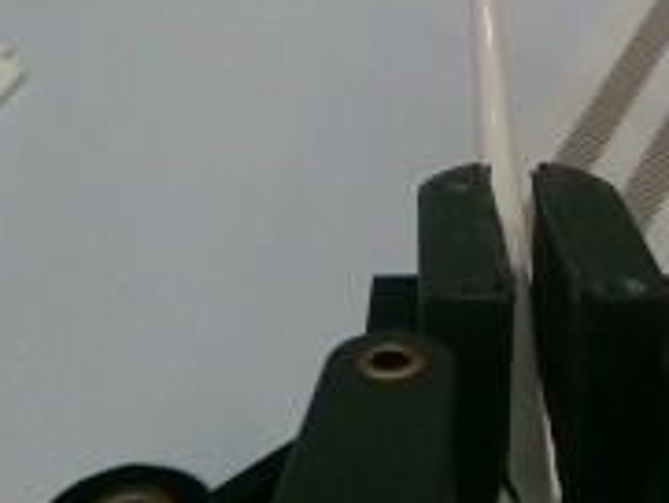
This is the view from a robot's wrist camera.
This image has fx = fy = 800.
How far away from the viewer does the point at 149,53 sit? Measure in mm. Its depth is about 289 mm.
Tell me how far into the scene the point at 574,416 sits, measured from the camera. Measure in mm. About 78 mm.
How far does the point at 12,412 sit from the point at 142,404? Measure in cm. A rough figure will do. It's about 4 cm.
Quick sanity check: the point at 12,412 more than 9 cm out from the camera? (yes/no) yes
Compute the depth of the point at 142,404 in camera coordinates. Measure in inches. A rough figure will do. It's 9 in away.
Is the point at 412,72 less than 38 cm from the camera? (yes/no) yes
